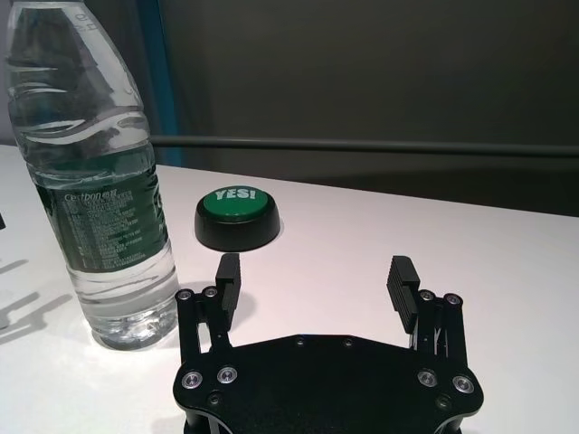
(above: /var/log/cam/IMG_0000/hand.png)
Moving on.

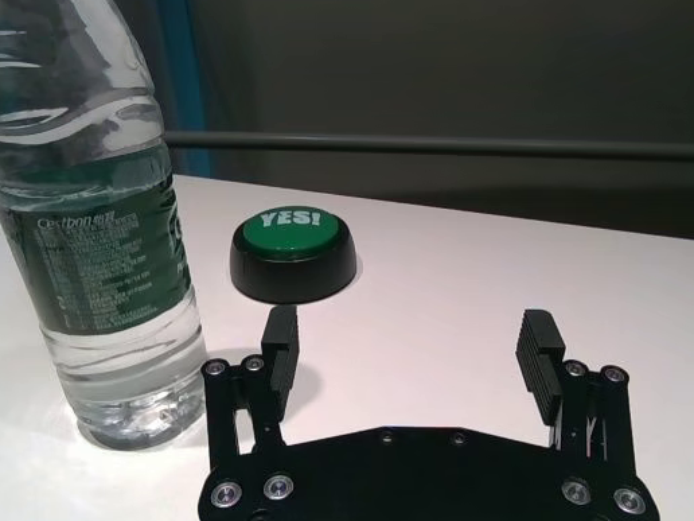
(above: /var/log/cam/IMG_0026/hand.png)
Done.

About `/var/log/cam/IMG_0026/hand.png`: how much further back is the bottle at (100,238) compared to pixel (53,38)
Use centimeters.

about 2.8 centimetres

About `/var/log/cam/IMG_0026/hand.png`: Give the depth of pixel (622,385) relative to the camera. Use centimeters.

about 13.5 centimetres

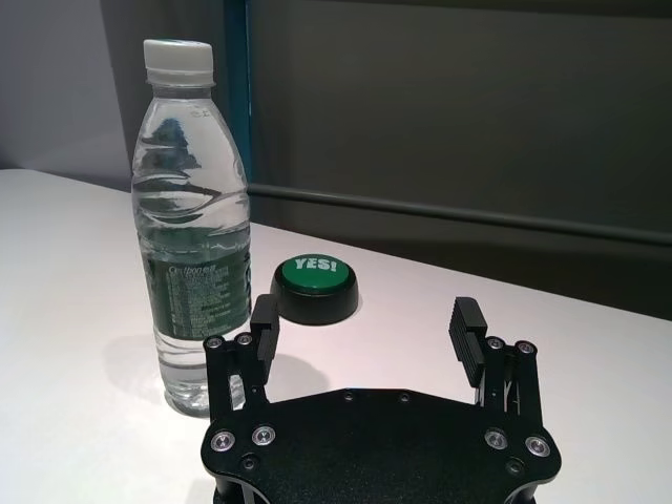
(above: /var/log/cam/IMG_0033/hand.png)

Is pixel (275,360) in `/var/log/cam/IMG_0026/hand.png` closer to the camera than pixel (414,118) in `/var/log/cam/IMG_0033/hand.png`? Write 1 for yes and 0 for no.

1

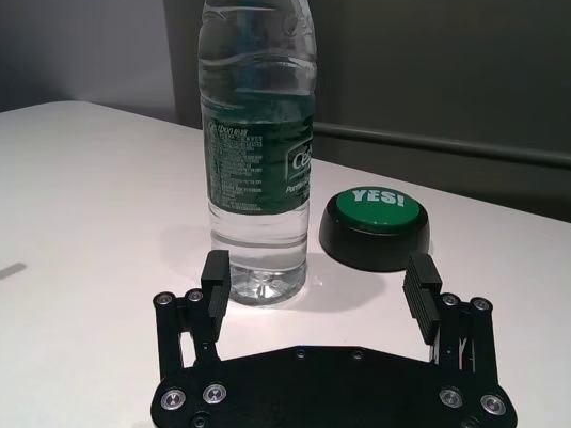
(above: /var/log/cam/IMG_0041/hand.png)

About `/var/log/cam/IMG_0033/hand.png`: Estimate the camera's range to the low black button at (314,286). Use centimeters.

about 37.8 centimetres

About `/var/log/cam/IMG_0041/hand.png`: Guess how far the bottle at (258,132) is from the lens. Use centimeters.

about 20.8 centimetres

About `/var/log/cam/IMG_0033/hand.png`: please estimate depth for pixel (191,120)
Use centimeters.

about 21.0 centimetres

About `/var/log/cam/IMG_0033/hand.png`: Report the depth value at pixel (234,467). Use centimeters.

about 9.6 centimetres

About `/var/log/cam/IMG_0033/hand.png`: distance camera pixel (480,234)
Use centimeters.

about 89.9 centimetres

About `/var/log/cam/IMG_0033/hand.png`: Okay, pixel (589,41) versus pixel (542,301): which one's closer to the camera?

pixel (542,301)

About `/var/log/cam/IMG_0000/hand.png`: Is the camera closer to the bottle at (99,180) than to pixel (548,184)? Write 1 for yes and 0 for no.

1

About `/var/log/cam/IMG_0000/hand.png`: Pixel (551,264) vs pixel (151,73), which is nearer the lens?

pixel (551,264)

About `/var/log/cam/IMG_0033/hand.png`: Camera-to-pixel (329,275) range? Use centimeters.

about 39.3 centimetres

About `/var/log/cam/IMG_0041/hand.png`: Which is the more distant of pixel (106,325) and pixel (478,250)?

pixel (478,250)

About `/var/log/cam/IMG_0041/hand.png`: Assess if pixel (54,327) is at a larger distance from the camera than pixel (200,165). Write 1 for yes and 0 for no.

0

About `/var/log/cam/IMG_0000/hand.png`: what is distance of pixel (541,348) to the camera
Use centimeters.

about 24.3 centimetres

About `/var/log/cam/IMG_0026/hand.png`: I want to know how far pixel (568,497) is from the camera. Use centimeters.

about 10.0 centimetres

